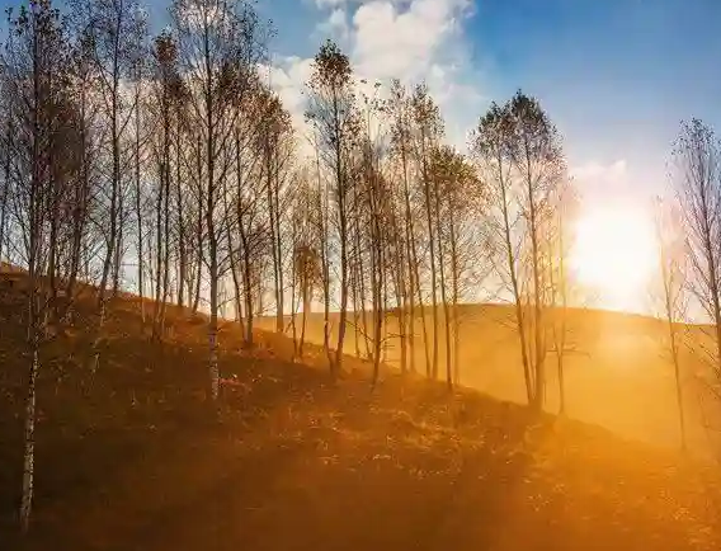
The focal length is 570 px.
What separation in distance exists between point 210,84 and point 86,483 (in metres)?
16.4

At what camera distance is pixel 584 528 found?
17.4 m

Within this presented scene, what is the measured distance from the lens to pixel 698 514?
20.6 meters

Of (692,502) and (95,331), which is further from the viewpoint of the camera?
(95,331)

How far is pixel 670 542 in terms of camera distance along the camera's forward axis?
1742 cm

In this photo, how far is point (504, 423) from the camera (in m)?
28.1

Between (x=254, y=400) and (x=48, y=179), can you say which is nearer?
(x=48, y=179)

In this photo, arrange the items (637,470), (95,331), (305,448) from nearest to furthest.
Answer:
(305,448) → (637,470) → (95,331)

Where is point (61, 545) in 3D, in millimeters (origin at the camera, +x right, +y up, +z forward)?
(-7325, -6619, 13755)

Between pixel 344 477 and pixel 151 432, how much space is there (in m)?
6.89

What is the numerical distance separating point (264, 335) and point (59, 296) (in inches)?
491

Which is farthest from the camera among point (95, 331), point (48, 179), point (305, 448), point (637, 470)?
point (95, 331)

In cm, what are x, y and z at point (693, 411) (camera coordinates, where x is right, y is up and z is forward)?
(3666, -1506, 6170)

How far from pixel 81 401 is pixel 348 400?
37.5 feet

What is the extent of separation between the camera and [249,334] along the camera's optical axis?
1303 inches

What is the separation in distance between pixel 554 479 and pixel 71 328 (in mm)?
23497

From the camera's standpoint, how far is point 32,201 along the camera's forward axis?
49.9 ft

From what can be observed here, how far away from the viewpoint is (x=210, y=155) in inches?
958

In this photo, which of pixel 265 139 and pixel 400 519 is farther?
pixel 265 139

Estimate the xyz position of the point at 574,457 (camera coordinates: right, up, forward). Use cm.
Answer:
(924, -789, 2419)

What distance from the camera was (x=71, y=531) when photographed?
1427cm

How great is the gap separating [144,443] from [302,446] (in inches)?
212

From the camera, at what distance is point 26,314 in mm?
26979
